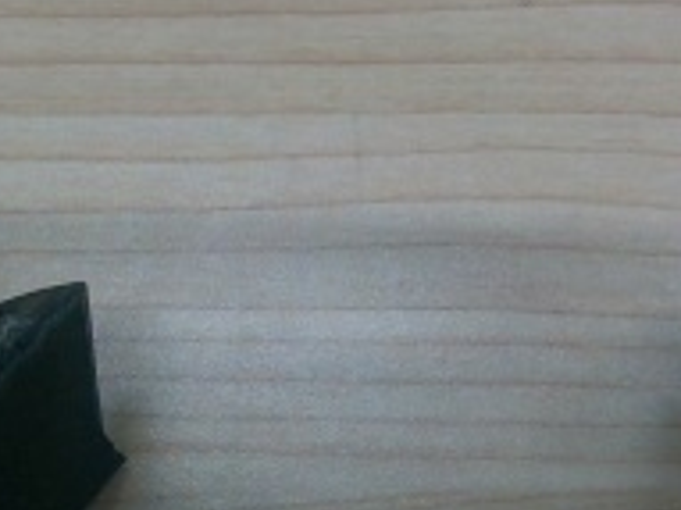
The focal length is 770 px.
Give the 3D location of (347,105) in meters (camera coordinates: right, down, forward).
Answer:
(0.001, -0.023, 0.124)

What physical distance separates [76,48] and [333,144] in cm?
4.7

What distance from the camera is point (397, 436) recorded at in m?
0.097

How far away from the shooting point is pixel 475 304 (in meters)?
0.106

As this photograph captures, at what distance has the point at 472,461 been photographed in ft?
0.313

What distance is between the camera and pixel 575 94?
0.125 meters

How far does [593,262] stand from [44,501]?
0.077 metres

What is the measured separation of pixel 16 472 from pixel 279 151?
64 millimetres

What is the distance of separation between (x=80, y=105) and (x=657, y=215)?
0.090 metres

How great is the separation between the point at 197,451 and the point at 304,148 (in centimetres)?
4.9

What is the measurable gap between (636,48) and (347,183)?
5.5 cm

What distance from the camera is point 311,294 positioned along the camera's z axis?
107 millimetres

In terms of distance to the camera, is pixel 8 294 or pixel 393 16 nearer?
pixel 8 294

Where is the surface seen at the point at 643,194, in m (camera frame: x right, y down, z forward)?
(0.045, -0.009, 0.115)

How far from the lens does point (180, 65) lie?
128mm

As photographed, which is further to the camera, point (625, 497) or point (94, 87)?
point (94, 87)

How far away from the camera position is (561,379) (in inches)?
3.97

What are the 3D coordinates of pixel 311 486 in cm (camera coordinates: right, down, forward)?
(-0.3, 2.9, 9.4)

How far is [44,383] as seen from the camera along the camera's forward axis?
75 mm

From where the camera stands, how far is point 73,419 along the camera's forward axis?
3.16 inches

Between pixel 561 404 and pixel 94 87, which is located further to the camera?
pixel 94 87
